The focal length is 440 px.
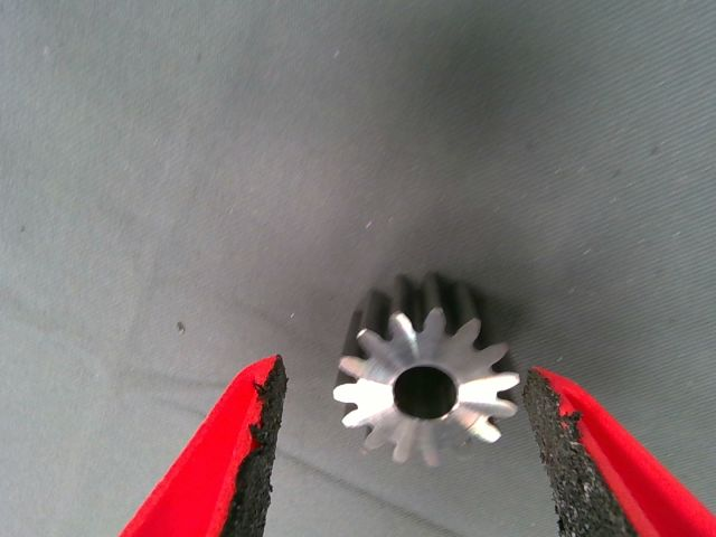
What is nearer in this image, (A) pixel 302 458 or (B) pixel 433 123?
(B) pixel 433 123

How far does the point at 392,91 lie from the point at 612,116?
0.051 m

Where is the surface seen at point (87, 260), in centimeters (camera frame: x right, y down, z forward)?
(-7.8, -0.4, 12.2)

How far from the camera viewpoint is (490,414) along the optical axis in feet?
0.327

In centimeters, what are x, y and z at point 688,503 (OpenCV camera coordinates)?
(4.5, 3.2, 5.9)

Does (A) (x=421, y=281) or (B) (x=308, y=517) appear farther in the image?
(B) (x=308, y=517)

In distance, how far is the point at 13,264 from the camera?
124 mm

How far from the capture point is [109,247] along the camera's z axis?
120 millimetres

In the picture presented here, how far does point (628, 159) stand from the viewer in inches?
4.03

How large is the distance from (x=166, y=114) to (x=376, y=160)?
53mm

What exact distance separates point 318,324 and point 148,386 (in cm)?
6.0

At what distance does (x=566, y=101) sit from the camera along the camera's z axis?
0.099 metres

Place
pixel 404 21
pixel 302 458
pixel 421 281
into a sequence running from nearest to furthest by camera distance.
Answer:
pixel 404 21, pixel 421 281, pixel 302 458

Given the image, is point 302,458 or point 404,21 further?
point 302,458

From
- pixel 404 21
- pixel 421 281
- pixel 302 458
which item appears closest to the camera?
pixel 404 21

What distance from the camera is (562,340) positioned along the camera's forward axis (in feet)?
0.392

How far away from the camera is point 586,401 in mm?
79

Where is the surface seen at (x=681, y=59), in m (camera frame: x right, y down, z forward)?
(0.070, -0.047, 0.095)

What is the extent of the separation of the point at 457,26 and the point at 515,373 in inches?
3.11

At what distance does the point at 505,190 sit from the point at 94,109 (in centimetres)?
10.4

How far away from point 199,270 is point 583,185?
0.335 ft

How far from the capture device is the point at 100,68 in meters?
0.104

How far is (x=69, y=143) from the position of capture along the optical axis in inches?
4.36
